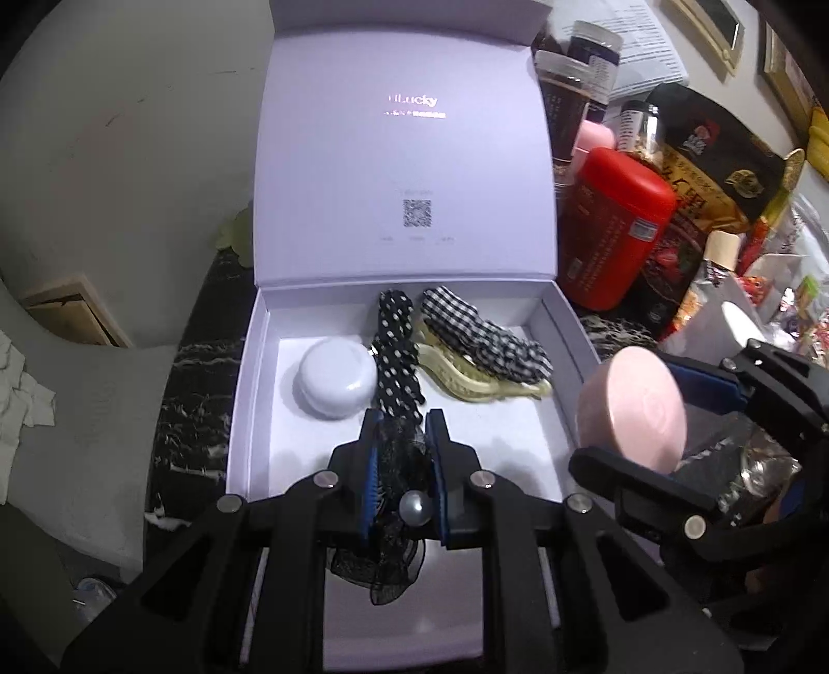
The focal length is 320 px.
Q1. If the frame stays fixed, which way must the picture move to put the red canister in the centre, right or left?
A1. left

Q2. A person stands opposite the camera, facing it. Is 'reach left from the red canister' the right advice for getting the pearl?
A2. no

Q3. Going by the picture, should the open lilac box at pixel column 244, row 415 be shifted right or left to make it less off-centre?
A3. right

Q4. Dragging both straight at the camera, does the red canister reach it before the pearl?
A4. no

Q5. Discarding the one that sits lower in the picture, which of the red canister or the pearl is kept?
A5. the red canister

